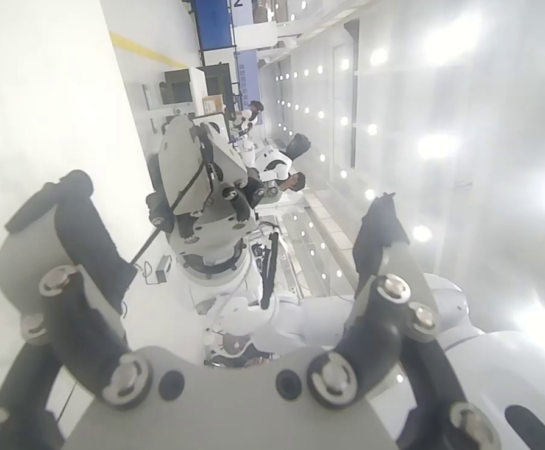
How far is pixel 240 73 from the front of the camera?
5485 mm

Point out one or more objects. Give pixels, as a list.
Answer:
- thin black zip tie (188, 187)

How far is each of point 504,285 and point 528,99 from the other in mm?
2396

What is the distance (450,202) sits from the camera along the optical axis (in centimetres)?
455.0

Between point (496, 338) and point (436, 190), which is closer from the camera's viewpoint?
point (496, 338)

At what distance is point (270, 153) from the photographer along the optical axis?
2368mm

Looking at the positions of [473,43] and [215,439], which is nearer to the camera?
[215,439]

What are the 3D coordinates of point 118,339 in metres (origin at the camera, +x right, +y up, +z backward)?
(-0.042, -0.030, -0.073)

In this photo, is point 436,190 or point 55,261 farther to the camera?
point 436,190

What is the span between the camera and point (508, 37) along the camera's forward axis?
11.136 ft

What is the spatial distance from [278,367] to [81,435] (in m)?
0.041

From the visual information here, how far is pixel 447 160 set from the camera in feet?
14.402

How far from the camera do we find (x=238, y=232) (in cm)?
22.6

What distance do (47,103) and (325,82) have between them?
268.42 inches

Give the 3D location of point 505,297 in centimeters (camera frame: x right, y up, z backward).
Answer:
(306.5, -90.1, -425.9)

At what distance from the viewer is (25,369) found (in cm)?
6.7

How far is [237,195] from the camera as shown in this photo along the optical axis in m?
0.183

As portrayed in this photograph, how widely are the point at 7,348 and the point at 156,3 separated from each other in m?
3.856
